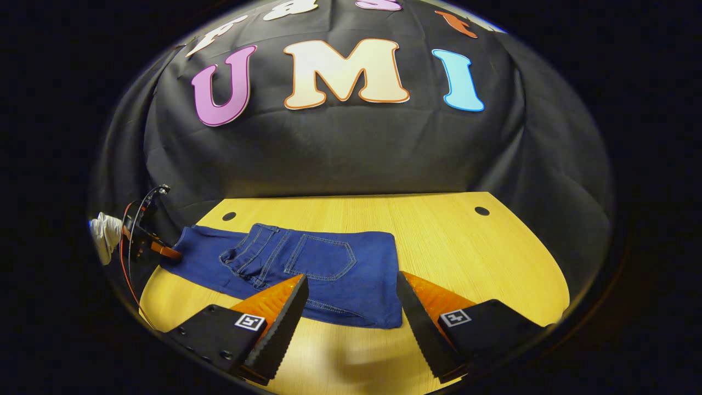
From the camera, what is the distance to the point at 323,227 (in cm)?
45.5

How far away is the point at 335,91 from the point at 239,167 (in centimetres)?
43.3

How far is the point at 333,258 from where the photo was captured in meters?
0.318

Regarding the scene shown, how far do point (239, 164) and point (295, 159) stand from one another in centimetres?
22.1

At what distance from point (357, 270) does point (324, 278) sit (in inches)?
2.43

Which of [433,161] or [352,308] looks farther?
[433,161]

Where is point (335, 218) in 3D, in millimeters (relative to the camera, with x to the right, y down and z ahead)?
(-48, 52, 497)

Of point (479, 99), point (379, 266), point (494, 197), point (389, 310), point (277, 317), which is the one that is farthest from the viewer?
point (494, 197)

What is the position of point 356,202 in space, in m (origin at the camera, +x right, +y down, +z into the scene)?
(0.013, 0.001, 0.573)

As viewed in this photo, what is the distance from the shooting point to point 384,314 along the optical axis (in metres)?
0.206

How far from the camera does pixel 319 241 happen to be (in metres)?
0.359

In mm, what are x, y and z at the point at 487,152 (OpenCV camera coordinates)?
(502, -208, 482)

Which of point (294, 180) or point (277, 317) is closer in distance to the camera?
point (277, 317)

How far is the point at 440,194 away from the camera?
0.594 metres

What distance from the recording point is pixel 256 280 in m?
0.251

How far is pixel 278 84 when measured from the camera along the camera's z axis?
373 mm

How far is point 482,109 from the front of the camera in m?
0.394

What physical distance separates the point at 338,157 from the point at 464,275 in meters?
0.487

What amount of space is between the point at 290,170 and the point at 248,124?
23.5 cm

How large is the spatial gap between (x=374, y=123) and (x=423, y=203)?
0.323 meters

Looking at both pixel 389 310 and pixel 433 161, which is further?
pixel 433 161

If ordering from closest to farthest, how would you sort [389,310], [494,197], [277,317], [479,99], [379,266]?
[277,317]
[389,310]
[379,266]
[479,99]
[494,197]

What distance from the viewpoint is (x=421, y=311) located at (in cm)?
8.4
